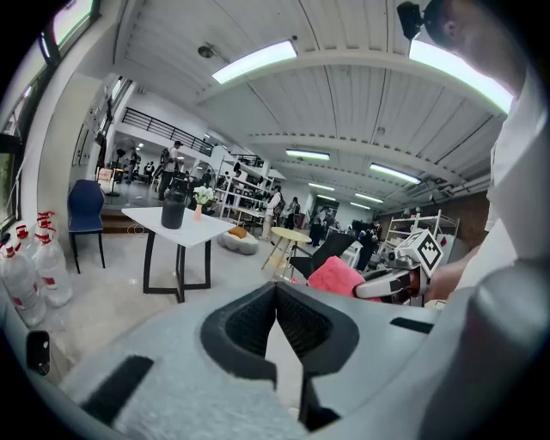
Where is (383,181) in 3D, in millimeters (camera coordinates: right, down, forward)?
(3685, -1228, 3554)

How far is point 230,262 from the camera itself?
75.75 inches

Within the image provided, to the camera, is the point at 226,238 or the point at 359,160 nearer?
the point at 226,238

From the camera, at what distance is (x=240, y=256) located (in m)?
2.21

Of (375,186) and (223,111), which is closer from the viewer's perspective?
(223,111)

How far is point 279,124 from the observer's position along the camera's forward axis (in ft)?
8.80

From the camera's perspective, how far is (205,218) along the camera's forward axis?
1138mm

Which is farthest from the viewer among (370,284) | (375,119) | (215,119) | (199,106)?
(215,119)

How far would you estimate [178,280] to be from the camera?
1099 mm

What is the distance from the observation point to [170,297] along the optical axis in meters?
0.88

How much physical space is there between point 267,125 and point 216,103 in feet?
4.30

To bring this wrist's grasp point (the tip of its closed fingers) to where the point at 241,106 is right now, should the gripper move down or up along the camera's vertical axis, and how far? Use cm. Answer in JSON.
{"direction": "up", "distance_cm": 246.4}

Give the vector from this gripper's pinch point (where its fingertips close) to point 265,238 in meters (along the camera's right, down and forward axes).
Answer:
(-0.259, 0.527, 3.506)

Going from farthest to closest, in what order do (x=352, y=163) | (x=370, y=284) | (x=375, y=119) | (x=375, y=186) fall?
(x=375, y=186) → (x=352, y=163) → (x=375, y=119) → (x=370, y=284)

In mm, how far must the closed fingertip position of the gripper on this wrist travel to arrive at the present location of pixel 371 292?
184

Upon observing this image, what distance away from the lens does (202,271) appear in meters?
1.46

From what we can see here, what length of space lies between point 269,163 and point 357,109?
12.621ft

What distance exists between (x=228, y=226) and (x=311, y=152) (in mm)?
2836

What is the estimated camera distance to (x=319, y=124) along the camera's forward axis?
7.408 ft

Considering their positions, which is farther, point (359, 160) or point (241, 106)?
point (359, 160)

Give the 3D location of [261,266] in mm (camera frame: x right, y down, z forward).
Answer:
(-223, 827, 2103)

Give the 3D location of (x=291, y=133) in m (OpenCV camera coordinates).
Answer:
(0.431, -2.157, 2.961)

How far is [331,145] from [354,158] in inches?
38.02

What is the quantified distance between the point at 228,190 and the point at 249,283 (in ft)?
7.69

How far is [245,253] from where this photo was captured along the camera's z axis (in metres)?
2.35

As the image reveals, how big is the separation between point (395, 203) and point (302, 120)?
5.25 meters

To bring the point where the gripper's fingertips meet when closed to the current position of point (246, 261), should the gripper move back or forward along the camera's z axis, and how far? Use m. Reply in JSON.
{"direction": "forward", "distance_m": 2.003}
